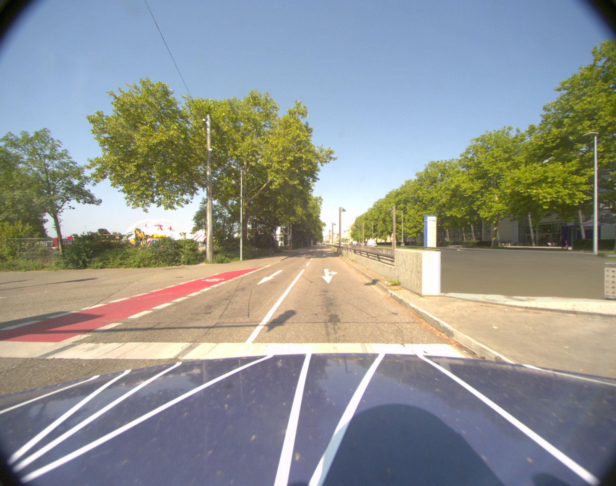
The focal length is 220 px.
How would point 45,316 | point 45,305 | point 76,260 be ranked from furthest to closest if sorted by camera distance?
point 76,260
point 45,305
point 45,316

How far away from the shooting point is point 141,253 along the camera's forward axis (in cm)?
1488

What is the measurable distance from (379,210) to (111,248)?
73.4 m

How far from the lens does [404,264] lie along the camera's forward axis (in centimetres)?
601

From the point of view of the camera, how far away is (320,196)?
54342 millimetres

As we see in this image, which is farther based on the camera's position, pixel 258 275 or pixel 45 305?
pixel 258 275

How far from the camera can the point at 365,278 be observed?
9.15 m

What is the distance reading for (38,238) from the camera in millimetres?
14741

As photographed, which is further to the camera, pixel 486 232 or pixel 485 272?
pixel 486 232

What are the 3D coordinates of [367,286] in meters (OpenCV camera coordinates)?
(2.17, 1.53, 8.01)

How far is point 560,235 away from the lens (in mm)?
39243

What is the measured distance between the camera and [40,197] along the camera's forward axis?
1174 cm

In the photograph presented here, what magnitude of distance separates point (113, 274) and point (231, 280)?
8.07 meters

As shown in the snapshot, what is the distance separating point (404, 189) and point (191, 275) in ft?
180

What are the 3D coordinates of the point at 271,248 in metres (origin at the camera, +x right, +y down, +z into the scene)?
(-4.88, 0.44, 28.18)

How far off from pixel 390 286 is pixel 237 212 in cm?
1704

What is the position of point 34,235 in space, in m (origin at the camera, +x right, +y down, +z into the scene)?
(-18.61, -0.64, 14.64)

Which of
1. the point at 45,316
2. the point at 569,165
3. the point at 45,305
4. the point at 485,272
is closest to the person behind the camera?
the point at 485,272

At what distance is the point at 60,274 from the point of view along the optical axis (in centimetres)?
1250

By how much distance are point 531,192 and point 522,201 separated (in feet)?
10.0

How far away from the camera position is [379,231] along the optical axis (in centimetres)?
7760

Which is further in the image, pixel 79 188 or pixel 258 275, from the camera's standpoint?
pixel 79 188

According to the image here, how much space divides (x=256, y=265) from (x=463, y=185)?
96.5ft
